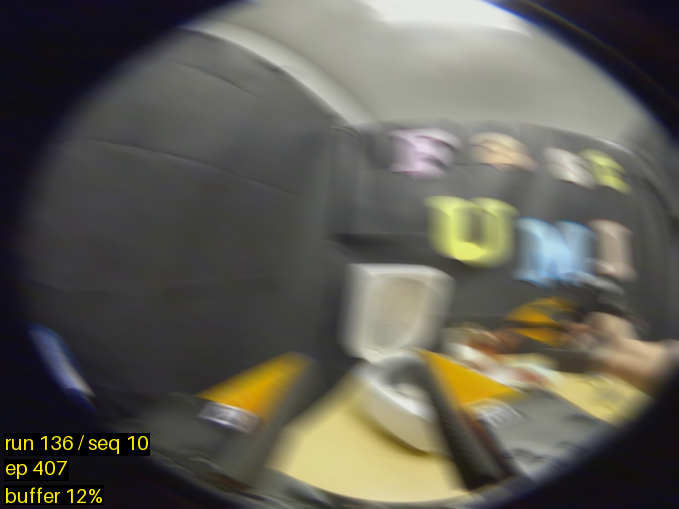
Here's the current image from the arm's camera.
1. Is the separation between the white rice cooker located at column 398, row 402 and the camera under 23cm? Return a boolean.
false
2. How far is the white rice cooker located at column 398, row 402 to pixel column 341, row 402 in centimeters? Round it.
around 25cm
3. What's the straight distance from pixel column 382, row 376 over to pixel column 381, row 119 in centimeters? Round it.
around 342cm
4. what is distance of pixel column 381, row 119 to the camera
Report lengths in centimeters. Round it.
around 268cm
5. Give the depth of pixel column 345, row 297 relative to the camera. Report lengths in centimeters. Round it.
around 113cm
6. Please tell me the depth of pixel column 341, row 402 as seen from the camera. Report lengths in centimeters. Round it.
around 51cm
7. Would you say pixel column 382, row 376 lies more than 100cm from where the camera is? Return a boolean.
false
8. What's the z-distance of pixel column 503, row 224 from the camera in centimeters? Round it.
around 81cm
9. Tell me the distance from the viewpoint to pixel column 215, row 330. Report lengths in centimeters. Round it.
around 63cm
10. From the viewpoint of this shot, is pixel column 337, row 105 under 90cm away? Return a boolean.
false
